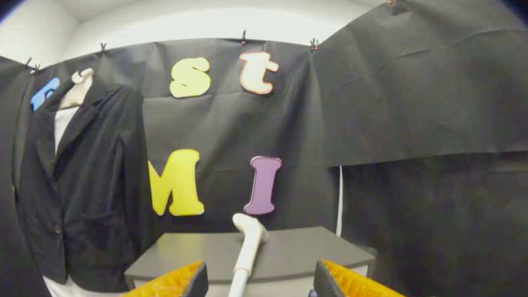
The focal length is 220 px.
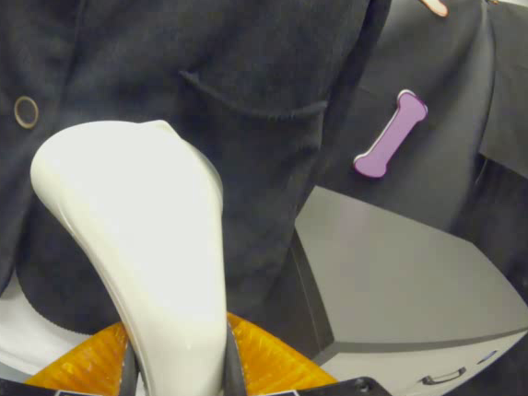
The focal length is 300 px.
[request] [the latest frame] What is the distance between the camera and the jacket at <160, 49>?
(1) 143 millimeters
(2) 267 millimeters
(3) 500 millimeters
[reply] (1)
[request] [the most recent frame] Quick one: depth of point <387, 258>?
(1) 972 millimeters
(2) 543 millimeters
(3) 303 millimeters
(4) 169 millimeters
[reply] (3)
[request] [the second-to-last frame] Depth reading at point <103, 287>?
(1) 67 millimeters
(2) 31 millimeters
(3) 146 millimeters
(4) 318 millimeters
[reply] (4)
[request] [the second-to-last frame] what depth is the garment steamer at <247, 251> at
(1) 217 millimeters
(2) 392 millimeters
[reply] (2)
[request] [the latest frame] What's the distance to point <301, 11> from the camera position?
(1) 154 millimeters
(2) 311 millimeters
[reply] (1)
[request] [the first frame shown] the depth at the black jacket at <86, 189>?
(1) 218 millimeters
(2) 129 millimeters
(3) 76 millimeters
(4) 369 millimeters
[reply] (4)
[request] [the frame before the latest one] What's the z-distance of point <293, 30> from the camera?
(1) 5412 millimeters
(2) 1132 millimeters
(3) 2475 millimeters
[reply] (2)
